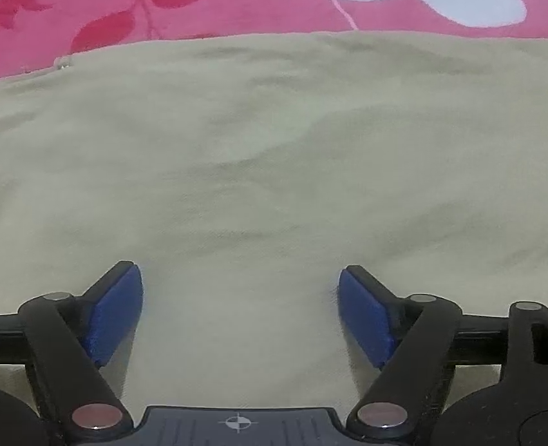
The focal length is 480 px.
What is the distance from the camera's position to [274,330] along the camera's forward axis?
0.136 meters

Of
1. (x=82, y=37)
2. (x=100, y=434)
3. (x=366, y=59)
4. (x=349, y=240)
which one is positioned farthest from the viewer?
(x=82, y=37)

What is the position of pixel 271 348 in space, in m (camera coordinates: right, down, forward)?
(0.000, 0.036, 0.133)

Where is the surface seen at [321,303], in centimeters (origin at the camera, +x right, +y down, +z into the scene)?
(1.4, 2.4, 14.1)

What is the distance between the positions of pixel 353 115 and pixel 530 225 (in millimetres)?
82

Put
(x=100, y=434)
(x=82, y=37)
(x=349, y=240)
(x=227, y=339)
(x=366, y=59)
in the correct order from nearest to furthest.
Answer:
(x=100, y=434), (x=227, y=339), (x=349, y=240), (x=366, y=59), (x=82, y=37)

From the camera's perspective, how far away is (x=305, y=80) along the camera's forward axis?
0.188 m

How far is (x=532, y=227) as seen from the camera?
0.164 m

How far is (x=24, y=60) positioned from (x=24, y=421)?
11.14 inches

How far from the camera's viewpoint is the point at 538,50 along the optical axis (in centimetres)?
22.8

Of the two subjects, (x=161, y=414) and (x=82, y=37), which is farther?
(x=82, y=37)

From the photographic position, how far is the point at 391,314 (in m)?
0.103

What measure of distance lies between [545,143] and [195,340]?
0.551 ft

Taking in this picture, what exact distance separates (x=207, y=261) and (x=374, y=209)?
0.060 m

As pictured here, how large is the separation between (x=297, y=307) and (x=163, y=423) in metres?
0.081

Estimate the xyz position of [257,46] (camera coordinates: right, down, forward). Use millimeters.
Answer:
(-7, -74, 193)

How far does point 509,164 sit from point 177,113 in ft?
0.440

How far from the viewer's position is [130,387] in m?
0.123

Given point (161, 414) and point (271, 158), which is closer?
point (161, 414)

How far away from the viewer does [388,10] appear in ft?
0.980

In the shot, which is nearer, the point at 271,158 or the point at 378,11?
the point at 271,158

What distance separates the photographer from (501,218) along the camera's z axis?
16.6 centimetres

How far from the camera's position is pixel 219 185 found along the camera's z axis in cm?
15.9
